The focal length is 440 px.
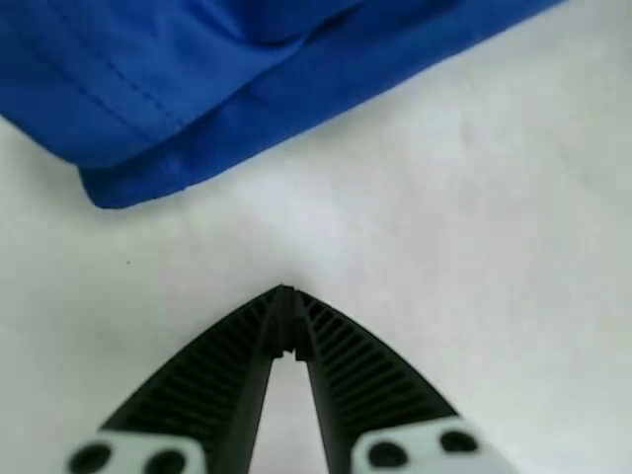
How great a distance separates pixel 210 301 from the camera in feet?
0.412

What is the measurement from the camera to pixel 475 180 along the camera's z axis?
0.110m

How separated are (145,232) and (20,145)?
0.040 meters

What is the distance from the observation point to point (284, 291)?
0.391 ft

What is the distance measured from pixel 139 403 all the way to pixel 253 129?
66 mm

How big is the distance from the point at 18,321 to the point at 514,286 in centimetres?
14.2

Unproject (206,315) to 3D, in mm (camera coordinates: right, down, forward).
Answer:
(-31, 22, 127)

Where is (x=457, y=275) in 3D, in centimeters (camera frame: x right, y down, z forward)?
(3.7, 1.0, 11.7)

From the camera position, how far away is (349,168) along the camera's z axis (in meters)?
0.112

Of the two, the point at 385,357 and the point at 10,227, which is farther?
the point at 10,227

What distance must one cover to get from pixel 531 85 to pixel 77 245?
0.405ft

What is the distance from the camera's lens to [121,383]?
0.446 feet

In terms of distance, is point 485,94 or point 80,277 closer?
point 485,94

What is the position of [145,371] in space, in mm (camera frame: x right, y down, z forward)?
(-51, 40, 135)

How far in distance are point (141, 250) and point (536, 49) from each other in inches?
4.34

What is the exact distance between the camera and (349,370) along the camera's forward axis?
0.311ft

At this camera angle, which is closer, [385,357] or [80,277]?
[385,357]

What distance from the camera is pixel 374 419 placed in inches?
3.27

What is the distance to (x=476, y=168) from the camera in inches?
4.32

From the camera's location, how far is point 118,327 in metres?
0.130

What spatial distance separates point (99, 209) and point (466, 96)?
0.325ft
